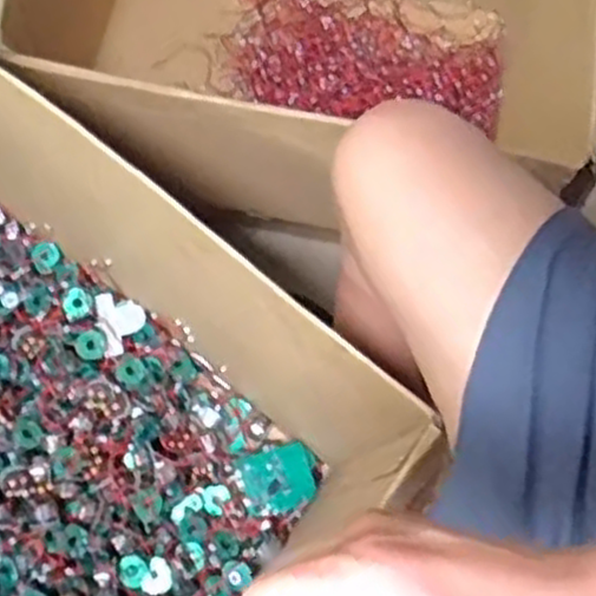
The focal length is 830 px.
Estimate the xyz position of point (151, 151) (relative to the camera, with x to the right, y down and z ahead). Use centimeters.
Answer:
(-15.8, -15.8, 88.1)

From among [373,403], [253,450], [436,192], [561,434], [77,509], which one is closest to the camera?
[561,434]

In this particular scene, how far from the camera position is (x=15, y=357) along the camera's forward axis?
3.073 feet

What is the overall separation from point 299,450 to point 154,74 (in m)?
0.536

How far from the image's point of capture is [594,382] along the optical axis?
0.478 m

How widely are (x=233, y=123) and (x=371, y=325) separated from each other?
0.252m

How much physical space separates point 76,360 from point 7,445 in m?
0.119

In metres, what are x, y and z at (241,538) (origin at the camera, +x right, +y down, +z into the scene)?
(-0.065, 0.267, 0.943)

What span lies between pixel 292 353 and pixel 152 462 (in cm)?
30.9

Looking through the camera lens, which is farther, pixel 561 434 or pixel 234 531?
pixel 234 531

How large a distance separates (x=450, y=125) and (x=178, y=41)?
675mm

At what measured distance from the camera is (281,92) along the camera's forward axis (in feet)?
3.702

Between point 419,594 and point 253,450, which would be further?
point 253,450

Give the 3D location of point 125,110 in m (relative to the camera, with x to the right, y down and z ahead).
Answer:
(-0.169, -0.184, 0.797)

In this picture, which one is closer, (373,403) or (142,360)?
(373,403)

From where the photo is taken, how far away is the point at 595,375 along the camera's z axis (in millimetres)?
479

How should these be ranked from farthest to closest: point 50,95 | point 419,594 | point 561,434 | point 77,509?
point 77,509 > point 50,95 > point 561,434 > point 419,594

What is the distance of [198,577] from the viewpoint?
3.029 ft

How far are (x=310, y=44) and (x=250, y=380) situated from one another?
491 millimetres

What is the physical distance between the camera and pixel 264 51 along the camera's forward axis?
1147 mm

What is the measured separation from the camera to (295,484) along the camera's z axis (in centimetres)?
97.7

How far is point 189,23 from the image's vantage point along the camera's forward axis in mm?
1155

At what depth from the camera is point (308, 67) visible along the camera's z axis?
1.121m
